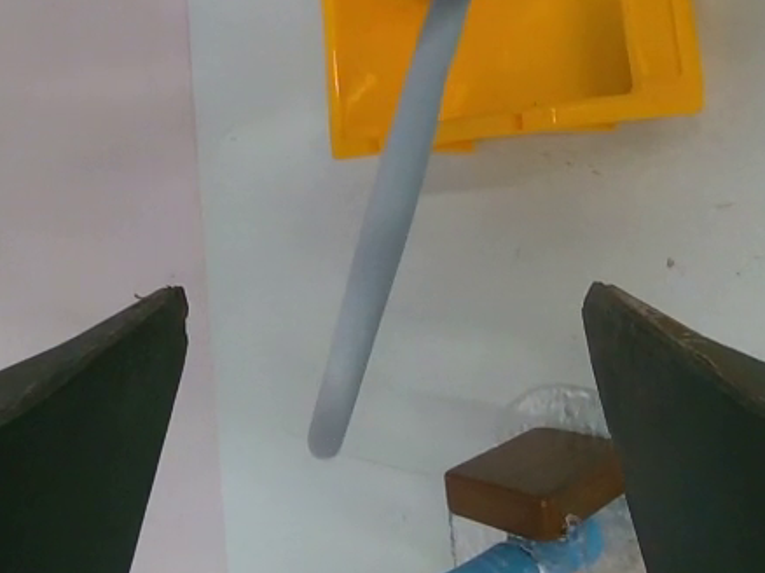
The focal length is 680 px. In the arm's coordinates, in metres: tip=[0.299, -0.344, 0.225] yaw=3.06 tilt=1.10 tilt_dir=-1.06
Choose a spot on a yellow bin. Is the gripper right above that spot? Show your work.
Yellow bin: pixel (587, 46)
Where the gripper would land: (752, 216)
Offset right in the image ~ -0.077 m
Offset up in the image ~ 0.082 m
Image right, in the arm's axes = (cos(yaw), sin(yaw)) = (cos(3.06), sin(3.06)) = (-0.997, 0.082)
Image up, in the arm's axes = (-sin(yaw), cos(yaw)) = (-0.082, -0.997)
Move = offset right * image right + offset up * image up = -0.077 * (-0.997, 0.082) + 0.082 * (-0.082, -0.997) = (0.070, -0.088) m
Target = tip + move = (0.299, -0.344) + (0.070, -0.088) = (0.369, -0.432) m
Length of the move = sqrt(0.070**2 + (-0.088)**2) = 0.112 m
Lined up (within 0.02 m)? 0.112 >= 0.02, so no
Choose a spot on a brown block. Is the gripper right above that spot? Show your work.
Brown block: pixel (545, 477)
Where the gripper would land: (752, 216)
Offset right in the image ~ -0.063 m
Offset up in the image ~ -0.116 m
Image right, in the arm's axes = (cos(yaw), sin(yaw)) = (cos(3.06), sin(3.06)) = (-0.997, 0.082)
Image up, in the arm's axes = (-sin(yaw), cos(yaw)) = (-0.082, -0.997)
Move = offset right * image right + offset up * image up = -0.063 * (-0.997, 0.082) + (-0.116) * (-0.082, -0.997) = (0.072, 0.110) m
Target = tip + move = (0.299, -0.344) + (0.072, 0.110) = (0.371, -0.234) m
Length of the move = sqrt(0.072**2 + 0.110**2) = 0.131 m
Lined up (within 0.02 m)? 0.131 >= 0.02, so no
